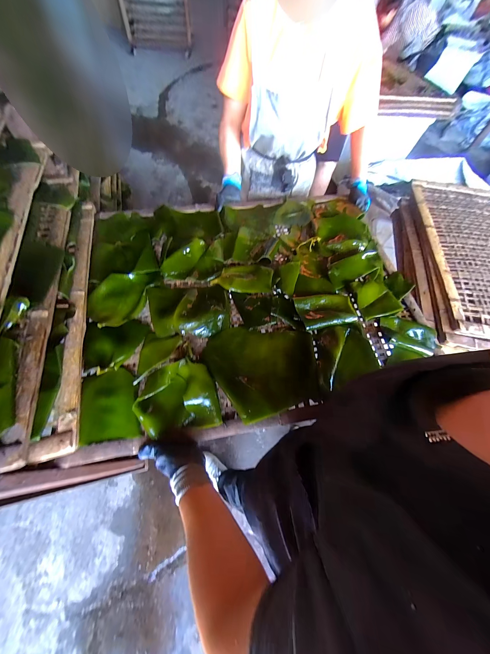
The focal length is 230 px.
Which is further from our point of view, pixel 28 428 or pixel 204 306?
pixel 204 306

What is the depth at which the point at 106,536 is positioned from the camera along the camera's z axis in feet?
3.486

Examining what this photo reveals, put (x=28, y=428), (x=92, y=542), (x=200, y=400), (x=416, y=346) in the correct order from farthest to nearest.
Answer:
(x=92, y=542), (x=416, y=346), (x=200, y=400), (x=28, y=428)

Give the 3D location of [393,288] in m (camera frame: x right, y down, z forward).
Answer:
(0.476, -0.124, 0.733)

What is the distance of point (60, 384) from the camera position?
1.631 feet

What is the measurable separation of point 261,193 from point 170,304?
69.5 cm

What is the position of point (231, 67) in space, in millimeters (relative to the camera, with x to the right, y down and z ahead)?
(-39, -756, 666)

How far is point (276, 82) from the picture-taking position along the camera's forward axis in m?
0.647

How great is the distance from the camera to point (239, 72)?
0.673 meters

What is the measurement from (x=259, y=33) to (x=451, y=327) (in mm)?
1031

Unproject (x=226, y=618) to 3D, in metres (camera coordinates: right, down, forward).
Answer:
(-0.020, 0.312, 0.245)

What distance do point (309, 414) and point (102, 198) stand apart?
1299 millimetres

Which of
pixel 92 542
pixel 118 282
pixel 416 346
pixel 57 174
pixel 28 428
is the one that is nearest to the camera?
pixel 28 428

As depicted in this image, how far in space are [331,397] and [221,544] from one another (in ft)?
1.178

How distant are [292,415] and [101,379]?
1.546 feet

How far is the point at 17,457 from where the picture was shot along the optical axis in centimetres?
35.3

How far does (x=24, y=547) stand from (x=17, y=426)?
1232mm

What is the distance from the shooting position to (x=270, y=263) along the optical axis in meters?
0.744

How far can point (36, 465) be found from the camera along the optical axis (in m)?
0.443

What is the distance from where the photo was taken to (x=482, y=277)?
31.99 inches

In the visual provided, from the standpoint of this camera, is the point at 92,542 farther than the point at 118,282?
Yes

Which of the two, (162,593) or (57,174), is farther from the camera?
(162,593)

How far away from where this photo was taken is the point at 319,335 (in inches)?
24.52
